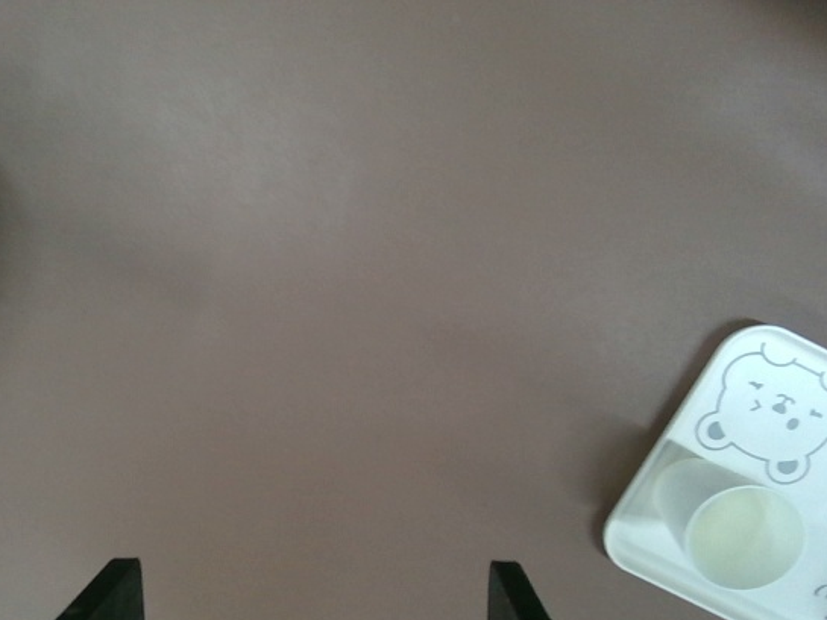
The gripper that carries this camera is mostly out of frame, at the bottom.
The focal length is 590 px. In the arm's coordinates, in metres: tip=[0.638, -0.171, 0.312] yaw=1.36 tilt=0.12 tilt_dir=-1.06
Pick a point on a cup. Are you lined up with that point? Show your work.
Cup: pixel (738, 534)
Going straight down, the gripper lands at: (374, 381)
Gap right in the picture: about 0.248 m
Gap up in the picture: about -0.092 m
Picture right, in the arm's axes = (cos(yaw), sin(yaw)) = (cos(1.36), sin(1.36)) = (0.209, 0.978)
Picture up, in the arm's axes = (-sin(yaw), cos(yaw)) = (-0.978, 0.209)
Move = gap right * picture right + gap up * picture up = 0.248 * (0.209, 0.978) + (-0.092) * (-0.978, 0.209) = (0.142, 0.223) m
Goal = tip + move = (0.638, -0.171) + (0.142, 0.223) = (0.780, 0.052) m
Distance to move = sqrt(0.142^2 + 0.223^2) = 0.264 m
Lined up (within 0.02 m)? 0.264 >= 0.02, so no
